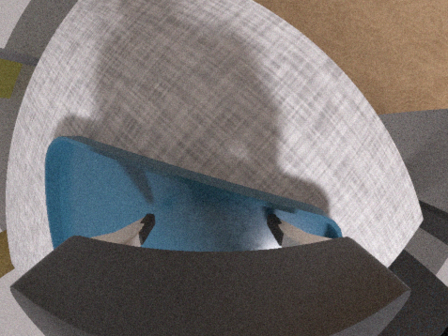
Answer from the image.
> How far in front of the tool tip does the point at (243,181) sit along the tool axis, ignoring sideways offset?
0.8 centimeters
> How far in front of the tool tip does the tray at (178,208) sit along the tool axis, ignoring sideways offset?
1.1 centimeters
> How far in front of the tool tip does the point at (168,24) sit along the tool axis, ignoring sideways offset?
1.7 centimeters
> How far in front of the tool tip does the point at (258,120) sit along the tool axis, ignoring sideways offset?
0.7 centimeters
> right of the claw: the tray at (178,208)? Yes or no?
No
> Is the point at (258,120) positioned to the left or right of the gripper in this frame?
Right
